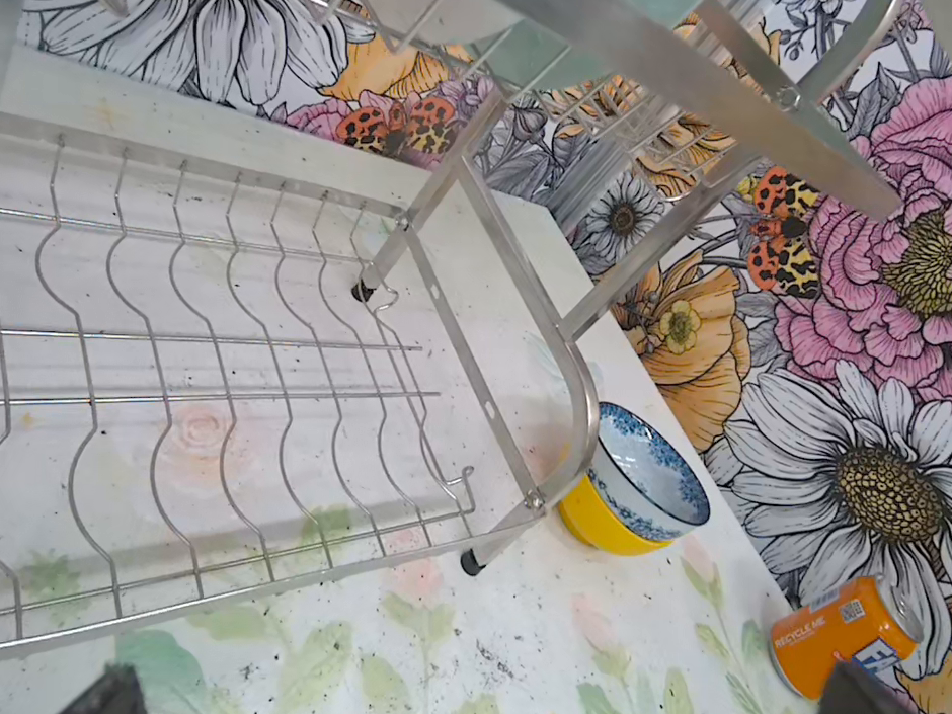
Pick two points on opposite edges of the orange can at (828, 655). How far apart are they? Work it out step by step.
Physical span ≈ 11.1 cm
Edge pixels: (784, 679), (896, 619)
Span in the image = sqrt((896 - 784)^2 + (679 - 619)^2) = 127 px
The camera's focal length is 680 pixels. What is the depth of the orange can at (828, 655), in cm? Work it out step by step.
Depth = focal length * physical span / span in the image = 680 * 11.1 / 127 = 59.4 cm
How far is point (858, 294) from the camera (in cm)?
74.8
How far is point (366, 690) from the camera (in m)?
0.370
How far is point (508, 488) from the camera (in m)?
0.544
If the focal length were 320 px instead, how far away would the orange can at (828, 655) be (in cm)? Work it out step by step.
Depth = focal length * physical span / span in the image = 320 * 11.1 / 127 = 28.0 cm
